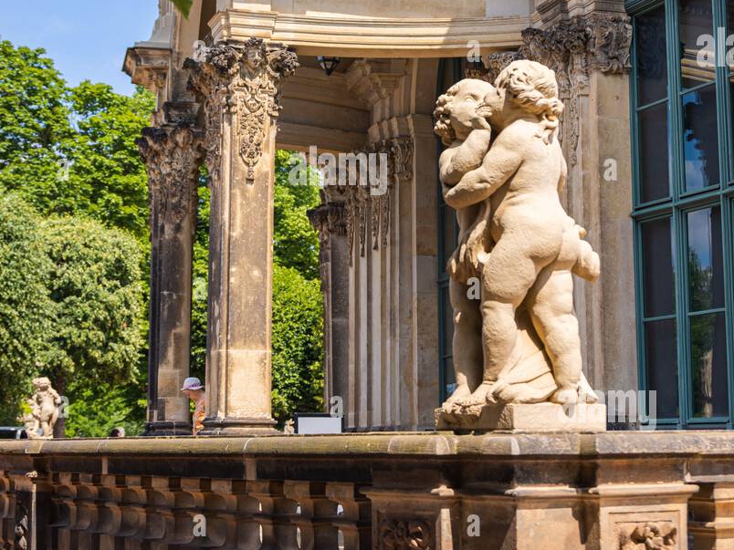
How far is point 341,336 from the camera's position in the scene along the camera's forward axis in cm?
2870

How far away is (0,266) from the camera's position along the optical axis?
124ft

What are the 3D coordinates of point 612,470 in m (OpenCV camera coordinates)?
(0.94, 0.75, 5.37)

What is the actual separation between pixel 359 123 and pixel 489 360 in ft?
71.8

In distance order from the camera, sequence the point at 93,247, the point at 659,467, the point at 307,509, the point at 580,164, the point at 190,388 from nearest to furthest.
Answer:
the point at 659,467 < the point at 307,509 < the point at 580,164 < the point at 190,388 < the point at 93,247

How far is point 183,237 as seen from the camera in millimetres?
26379

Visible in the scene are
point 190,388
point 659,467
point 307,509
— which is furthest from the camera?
point 190,388

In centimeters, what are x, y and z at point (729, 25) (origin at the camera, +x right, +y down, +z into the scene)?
(452, -310, 1714)

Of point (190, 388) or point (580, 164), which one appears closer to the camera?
point (580, 164)

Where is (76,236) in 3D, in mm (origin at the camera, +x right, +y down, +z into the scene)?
(-9255, -1218, 43678)

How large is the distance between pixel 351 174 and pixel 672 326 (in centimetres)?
1054

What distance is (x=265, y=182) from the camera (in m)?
20.7

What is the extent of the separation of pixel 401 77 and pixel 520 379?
66.3 ft

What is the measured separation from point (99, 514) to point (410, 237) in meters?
17.6

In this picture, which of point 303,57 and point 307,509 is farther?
point 303,57

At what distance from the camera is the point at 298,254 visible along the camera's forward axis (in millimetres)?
51100

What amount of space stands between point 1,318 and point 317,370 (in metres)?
13.1

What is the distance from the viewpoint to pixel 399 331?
84.8ft

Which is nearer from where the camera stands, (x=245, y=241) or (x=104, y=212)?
(x=245, y=241)

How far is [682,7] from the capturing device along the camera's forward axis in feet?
60.1

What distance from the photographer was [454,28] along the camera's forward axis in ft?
70.3

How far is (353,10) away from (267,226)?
3.75 meters

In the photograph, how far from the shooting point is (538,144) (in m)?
6.89
